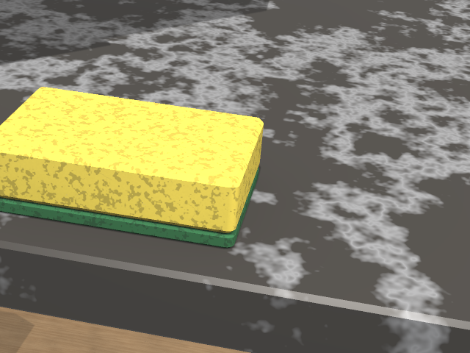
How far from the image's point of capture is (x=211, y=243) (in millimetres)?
356

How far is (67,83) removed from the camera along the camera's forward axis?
49.4 cm

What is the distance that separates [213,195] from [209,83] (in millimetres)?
173

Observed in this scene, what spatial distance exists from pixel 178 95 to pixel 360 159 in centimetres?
10.8

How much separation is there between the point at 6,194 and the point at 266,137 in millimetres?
139

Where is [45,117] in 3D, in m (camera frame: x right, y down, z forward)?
(-0.077, -0.024, 0.383)

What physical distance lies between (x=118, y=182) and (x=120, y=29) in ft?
0.81

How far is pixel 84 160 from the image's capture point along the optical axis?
352mm

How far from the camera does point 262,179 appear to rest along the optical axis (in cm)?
41.1

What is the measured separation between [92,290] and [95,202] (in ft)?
0.11

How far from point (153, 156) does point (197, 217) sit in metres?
0.03

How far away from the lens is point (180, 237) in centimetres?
35.7

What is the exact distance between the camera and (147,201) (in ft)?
1.16

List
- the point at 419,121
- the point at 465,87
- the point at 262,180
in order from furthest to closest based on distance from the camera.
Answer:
1. the point at 465,87
2. the point at 419,121
3. the point at 262,180

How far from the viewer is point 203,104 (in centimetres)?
48.4

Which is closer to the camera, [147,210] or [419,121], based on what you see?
[147,210]

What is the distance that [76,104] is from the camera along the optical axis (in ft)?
1.30

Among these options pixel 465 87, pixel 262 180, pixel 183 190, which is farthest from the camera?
pixel 465 87

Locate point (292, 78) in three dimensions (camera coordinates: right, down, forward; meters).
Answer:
(0.032, -0.055, 0.528)

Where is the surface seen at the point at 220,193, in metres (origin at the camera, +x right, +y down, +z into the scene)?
(-0.005, 0.006, 0.346)

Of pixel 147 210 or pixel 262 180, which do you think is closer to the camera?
pixel 147 210

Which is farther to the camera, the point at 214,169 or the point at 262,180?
the point at 262,180

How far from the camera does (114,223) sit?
360mm
